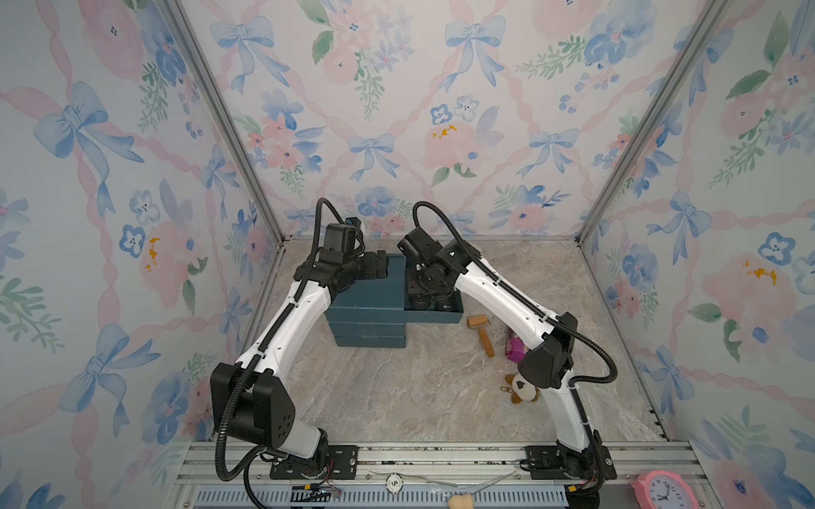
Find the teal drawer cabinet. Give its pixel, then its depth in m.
(369, 312), 0.774 m
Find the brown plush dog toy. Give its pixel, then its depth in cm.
(521, 390), 84.4 cm
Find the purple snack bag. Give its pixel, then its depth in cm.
(516, 350), 88.2 cm
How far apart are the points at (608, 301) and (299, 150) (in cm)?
115.8
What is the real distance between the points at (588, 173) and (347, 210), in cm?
84.4
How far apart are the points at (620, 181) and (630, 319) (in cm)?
44.6
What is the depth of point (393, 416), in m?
0.83
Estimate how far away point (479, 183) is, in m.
1.10
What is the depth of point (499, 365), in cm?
91.7
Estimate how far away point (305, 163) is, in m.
1.03
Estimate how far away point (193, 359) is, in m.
0.79
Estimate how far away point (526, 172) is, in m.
1.06
